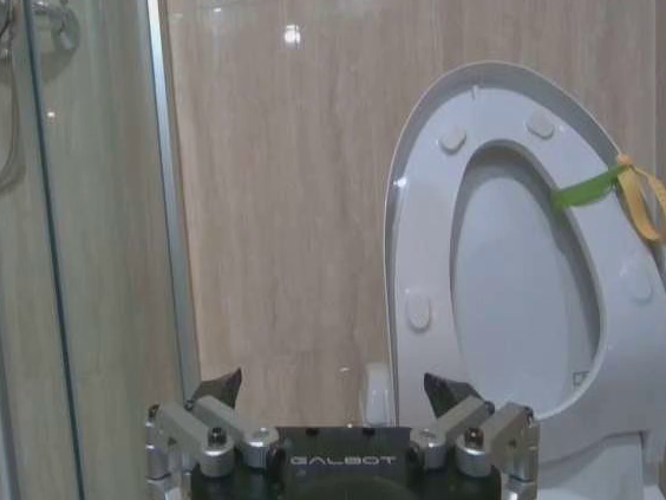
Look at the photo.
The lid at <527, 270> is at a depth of six hundred one millimetres.
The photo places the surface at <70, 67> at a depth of five hundred seventy-seven millimetres.
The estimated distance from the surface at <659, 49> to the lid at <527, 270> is six hundred millimetres.
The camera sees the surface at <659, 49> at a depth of eight hundred sixty-six millimetres.
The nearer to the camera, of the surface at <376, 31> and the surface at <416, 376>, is the surface at <416, 376>.
